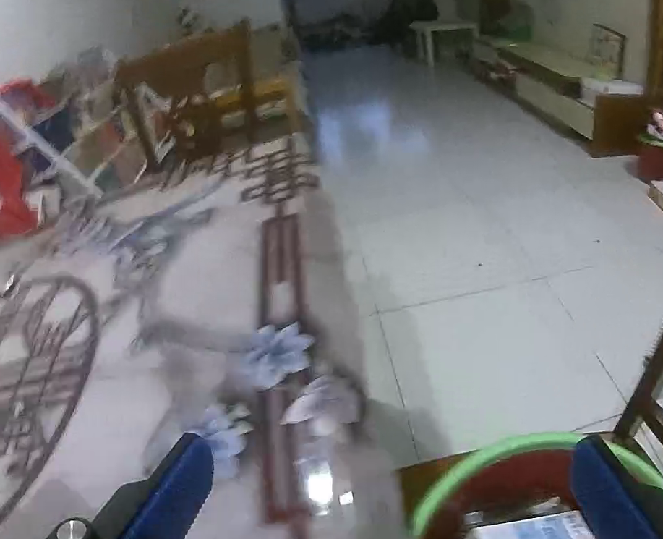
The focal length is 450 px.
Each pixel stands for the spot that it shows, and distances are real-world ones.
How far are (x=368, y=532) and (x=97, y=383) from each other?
282mm

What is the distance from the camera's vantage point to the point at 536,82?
2.517 metres

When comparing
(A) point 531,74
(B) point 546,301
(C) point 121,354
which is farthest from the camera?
(A) point 531,74

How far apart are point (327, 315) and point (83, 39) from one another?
1.992m

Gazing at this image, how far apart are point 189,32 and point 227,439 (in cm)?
374.0

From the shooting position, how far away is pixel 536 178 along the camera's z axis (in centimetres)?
198.9

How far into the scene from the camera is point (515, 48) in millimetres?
2822

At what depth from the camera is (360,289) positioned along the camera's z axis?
1565 mm

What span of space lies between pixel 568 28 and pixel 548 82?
59.8cm

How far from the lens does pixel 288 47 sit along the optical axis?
3.300 m

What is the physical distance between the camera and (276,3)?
324.9 centimetres

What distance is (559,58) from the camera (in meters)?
2.493

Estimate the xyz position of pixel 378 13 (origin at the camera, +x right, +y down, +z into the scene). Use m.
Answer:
(0.458, -3.094, 4.704)

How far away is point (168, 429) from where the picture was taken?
1.013 ft

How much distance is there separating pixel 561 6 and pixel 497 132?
47.81 inches

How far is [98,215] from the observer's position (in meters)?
0.688

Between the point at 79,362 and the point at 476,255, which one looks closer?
the point at 79,362

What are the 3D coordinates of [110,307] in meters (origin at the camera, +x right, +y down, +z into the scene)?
(-0.251, 0.037, 0.457)

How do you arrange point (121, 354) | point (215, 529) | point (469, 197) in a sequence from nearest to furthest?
point (215, 529), point (121, 354), point (469, 197)

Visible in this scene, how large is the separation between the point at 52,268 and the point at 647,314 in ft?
5.218

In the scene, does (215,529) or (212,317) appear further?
(212,317)

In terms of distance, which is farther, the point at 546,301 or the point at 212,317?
the point at 546,301

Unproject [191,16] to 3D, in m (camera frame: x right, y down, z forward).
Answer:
(-1.206, -2.088, 3.115)
